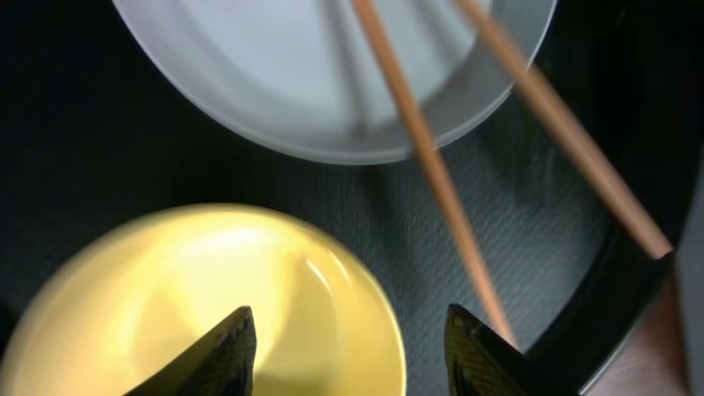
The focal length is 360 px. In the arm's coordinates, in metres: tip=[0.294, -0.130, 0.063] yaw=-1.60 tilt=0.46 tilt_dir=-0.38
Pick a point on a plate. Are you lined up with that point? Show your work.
Plate: pixel (308, 66)
Going straight down, the gripper lands at: (326, 271)
Offset right in the image ≈ -0.008 m
Offset up in the image ≈ 0.092 m
Image right, in the arm's axes = (cos(yaw), sin(yaw)) = (cos(-1.60), sin(-1.60)) = (-0.029, -1.000)
Image up, in the arm's axes = (-sin(yaw), cos(yaw)) = (1.000, -0.029)
Move = offset right × image right + offset up × image up = -0.008 × (-0.029, -1.000) + 0.092 × (1.000, -0.029) = (0.092, 0.005) m
Goal = tip + move = (0.294, -0.130) + (0.092, 0.005) = (0.386, -0.125) m
Length of the move = √(0.092² + 0.005²) = 0.092 m
Lined up (within 0.02 m)? 0.092 ≥ 0.02, so no
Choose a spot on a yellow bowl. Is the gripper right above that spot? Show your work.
Yellow bowl: pixel (198, 297)
Going straight down, the gripper lands at: (326, 271)
Offset right in the image ≈ -0.055 m
Offset up in the image ≈ -0.011 m
Image right, in the arm's axes = (cos(yaw), sin(yaw)) = (cos(-1.60), sin(-1.60)) = (-0.029, -1.000)
Image up, in the arm's axes = (-sin(yaw), cos(yaw)) = (1.000, -0.029)
Move = offset right × image right + offset up × image up = -0.055 × (-0.029, -1.000) + (-0.011) × (1.000, -0.029) = (-0.009, 0.055) m
Goal = tip + move = (0.294, -0.130) + (-0.009, 0.055) = (0.285, -0.075) m
Length of the move = √((-0.009)² + 0.055²) = 0.056 m
Lined up (within 0.02 m)? 0.056 ≥ 0.02, so no
